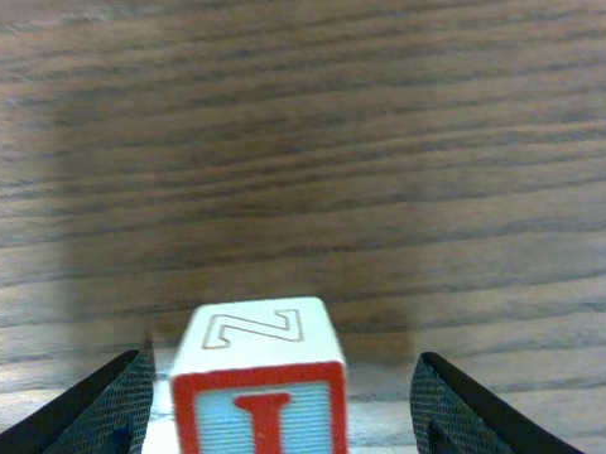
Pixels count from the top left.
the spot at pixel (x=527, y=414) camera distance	0.112 m
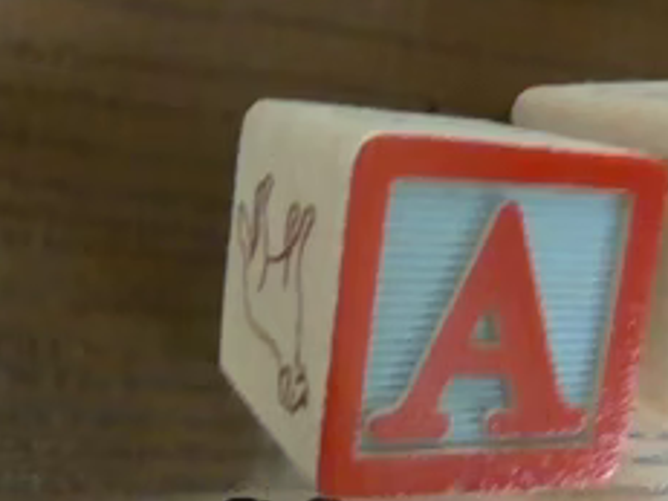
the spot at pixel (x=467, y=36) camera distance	0.105 m
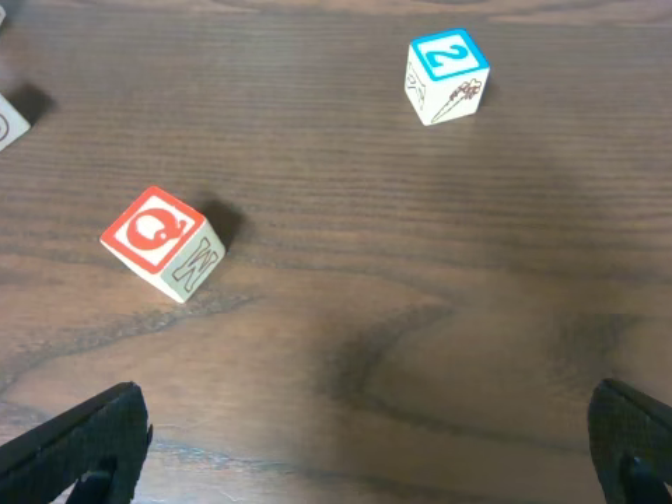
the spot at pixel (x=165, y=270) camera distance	0.173 m
